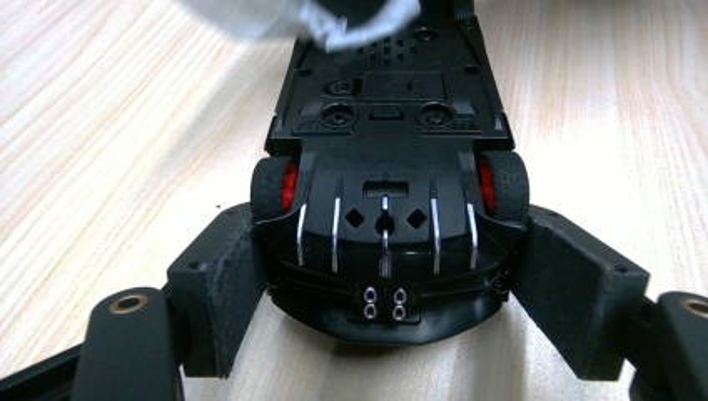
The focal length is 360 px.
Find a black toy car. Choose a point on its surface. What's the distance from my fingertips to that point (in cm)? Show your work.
Where the fingertips would meet: at (386, 221), depth: about 11.2 cm
Black toy car: at (389, 186), depth: about 8.1 cm
Forward = object depth - fingertip depth = 8.1 - 11.2 = -3.1 cm
Right of the fingertips: about -0.2 cm
Down from the fingertips: about -1.0 cm
Total distance = sqrt(forward^2 + right^2 + down^2) = sqrt((-3.1)^2 + (-0.2)^2 + (-1.0)^2) = 3.3 cm
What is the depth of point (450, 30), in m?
0.13
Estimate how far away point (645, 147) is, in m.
0.14
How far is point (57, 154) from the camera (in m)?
0.16
